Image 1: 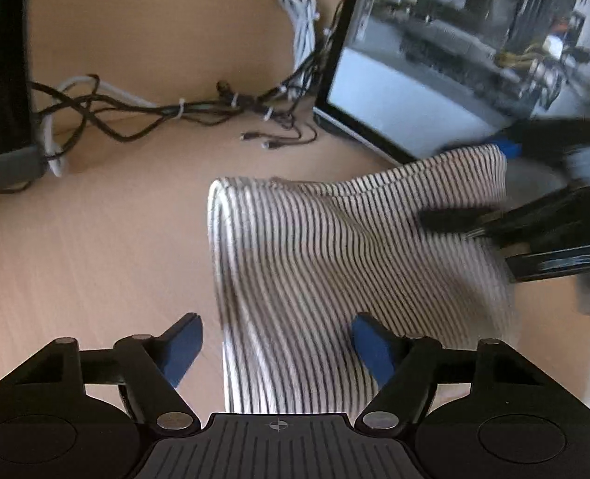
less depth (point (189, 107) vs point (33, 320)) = point (33, 320)
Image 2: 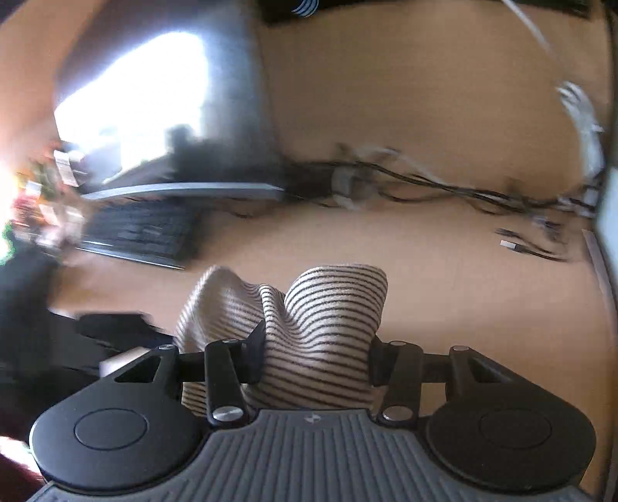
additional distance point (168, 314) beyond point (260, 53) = 110 millimetres
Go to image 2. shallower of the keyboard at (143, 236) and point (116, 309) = point (116, 309)
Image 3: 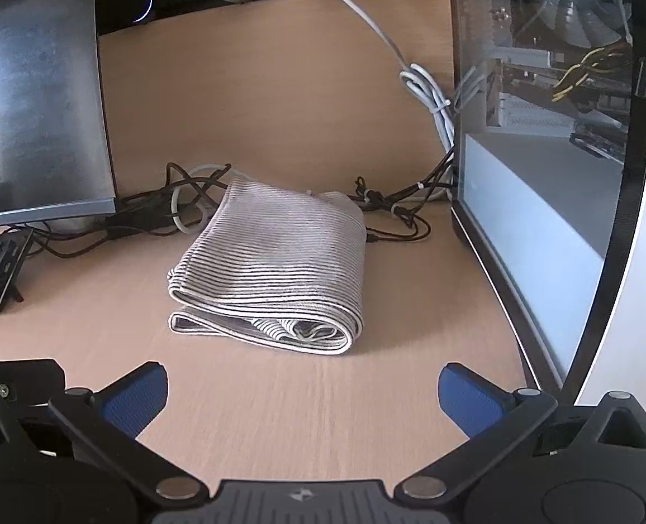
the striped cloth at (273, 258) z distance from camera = 355 millimetres
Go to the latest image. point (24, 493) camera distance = 43 millimetres
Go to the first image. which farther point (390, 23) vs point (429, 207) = point (390, 23)
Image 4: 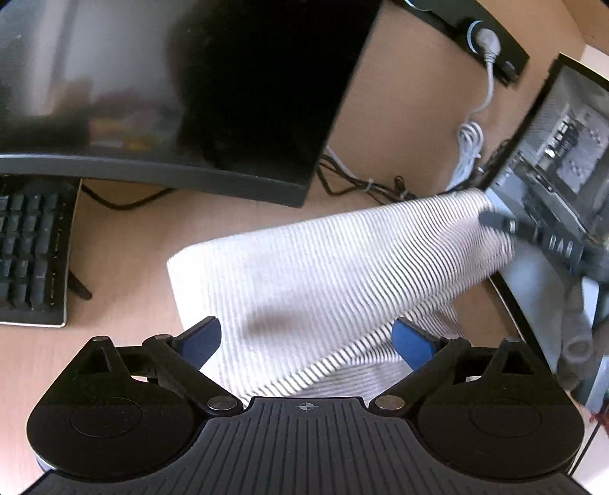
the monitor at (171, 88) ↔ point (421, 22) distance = 345 millimetres
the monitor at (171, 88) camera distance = 126 millimetres
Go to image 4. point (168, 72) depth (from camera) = 120 millimetres
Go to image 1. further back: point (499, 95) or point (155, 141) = point (155, 141)
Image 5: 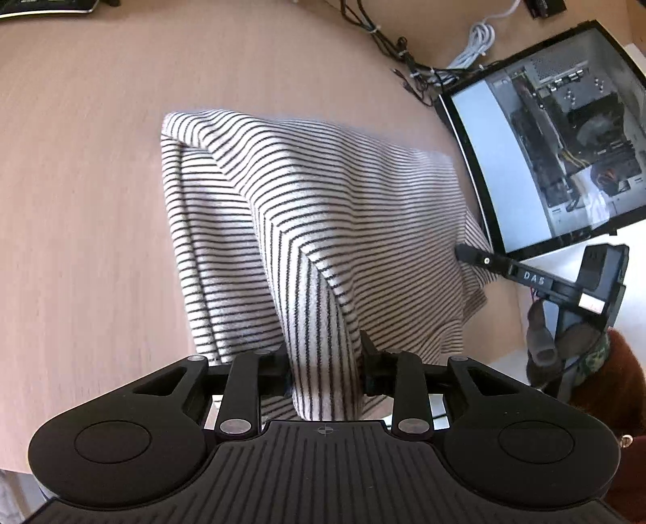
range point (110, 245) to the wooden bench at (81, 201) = 26 millimetres
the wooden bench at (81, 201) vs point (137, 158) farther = point (137, 158)
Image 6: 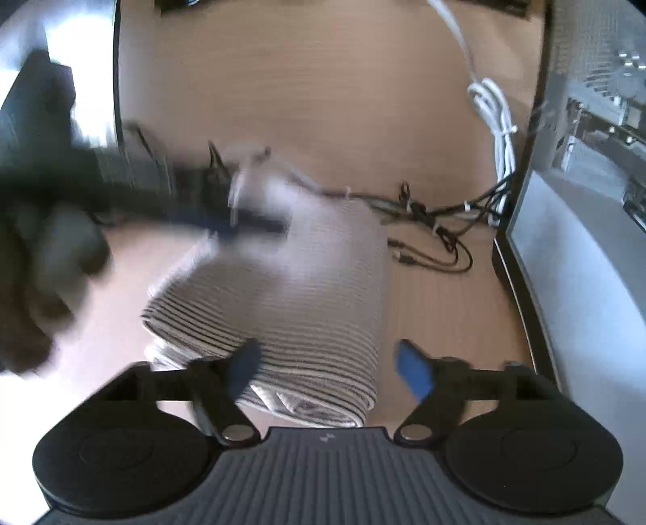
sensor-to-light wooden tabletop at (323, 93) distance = 314 millimetres
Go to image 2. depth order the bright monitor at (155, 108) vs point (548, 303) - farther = the bright monitor at (155, 108)
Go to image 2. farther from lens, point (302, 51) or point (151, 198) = point (151, 198)
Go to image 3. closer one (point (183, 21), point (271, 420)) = point (271, 420)
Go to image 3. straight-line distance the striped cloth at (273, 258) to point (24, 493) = 314 millimetres
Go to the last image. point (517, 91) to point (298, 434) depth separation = 194 millimetres
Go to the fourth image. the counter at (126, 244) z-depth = 220 millimetres
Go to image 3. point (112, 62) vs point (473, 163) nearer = point (473, 163)
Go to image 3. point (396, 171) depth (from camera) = 553 millimetres
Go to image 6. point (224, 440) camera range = 53 millimetres
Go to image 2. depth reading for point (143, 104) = 310 millimetres
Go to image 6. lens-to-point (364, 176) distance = 373 millimetres
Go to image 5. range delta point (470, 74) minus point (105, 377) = 357 millimetres
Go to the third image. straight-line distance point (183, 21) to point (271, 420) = 497 millimetres
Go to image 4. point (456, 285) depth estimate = 191 millimetres
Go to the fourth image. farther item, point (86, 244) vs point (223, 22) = point (86, 244)
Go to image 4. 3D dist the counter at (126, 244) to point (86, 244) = 40 millimetres
